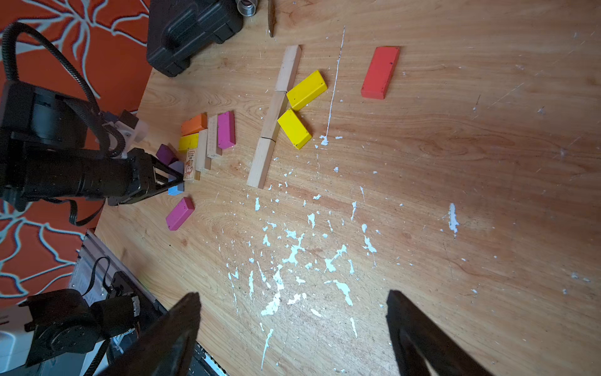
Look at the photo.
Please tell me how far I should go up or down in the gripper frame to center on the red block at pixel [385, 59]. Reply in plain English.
Go 100 mm up.
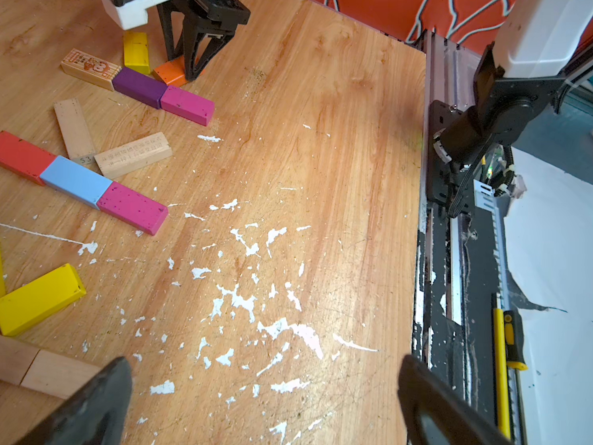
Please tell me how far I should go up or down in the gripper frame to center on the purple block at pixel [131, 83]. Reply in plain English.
Go 77 mm up.
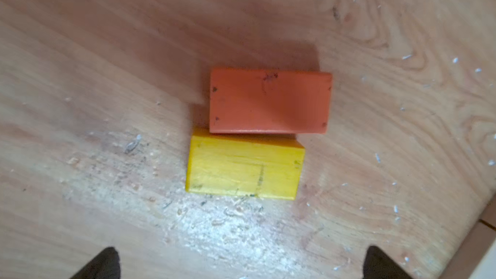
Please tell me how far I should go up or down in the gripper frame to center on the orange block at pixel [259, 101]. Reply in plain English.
Go 42 mm up.
